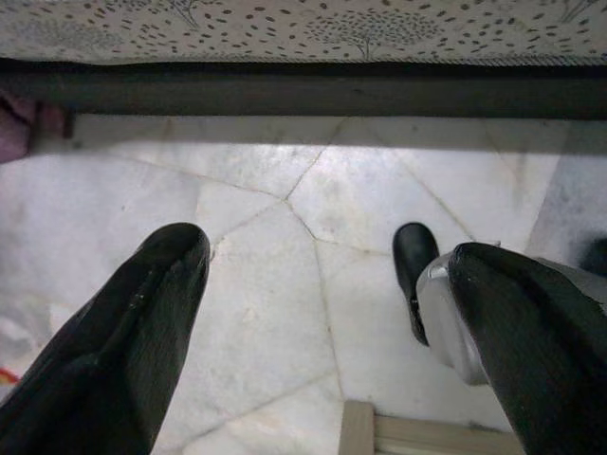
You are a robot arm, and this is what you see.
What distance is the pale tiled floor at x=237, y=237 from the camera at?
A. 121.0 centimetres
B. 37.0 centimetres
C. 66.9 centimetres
C. 66.9 centimetres

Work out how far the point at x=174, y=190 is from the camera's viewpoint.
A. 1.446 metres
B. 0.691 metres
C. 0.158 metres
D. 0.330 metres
B. 0.691 metres

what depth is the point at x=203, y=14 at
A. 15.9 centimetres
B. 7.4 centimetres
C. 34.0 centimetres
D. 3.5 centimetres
C. 34.0 centimetres

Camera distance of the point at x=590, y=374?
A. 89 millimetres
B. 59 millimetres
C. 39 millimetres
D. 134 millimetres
B. 59 millimetres

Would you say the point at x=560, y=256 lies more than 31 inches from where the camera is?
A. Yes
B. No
B. No

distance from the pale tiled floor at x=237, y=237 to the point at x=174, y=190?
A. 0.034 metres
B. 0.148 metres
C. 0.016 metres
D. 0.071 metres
B. 0.148 metres

